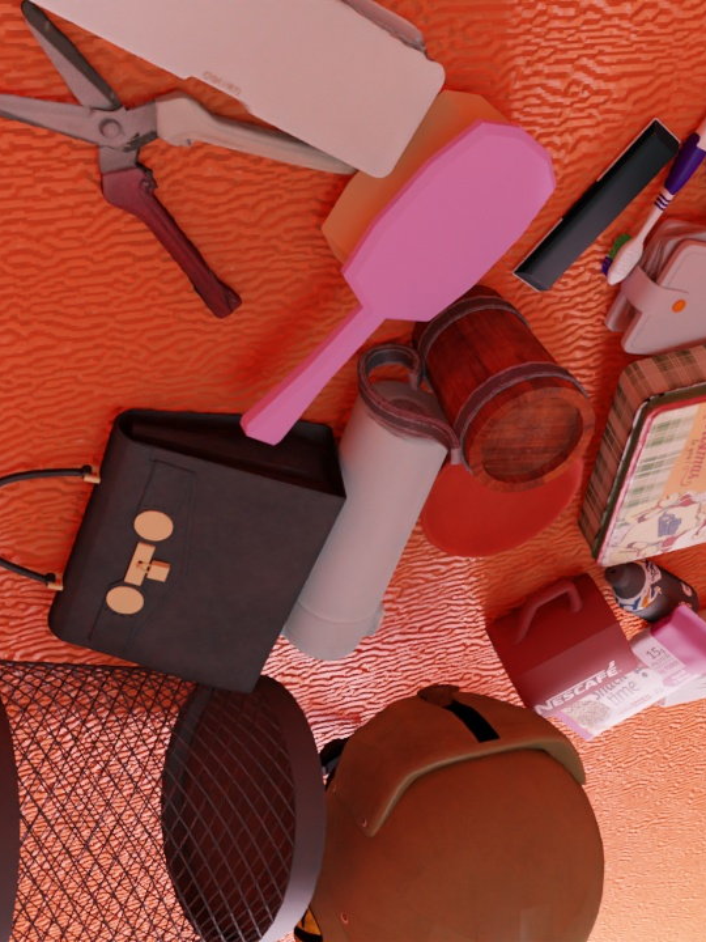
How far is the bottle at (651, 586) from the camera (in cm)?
100.3
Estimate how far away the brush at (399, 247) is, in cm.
66.4
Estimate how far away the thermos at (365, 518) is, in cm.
79.4
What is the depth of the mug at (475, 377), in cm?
71.2
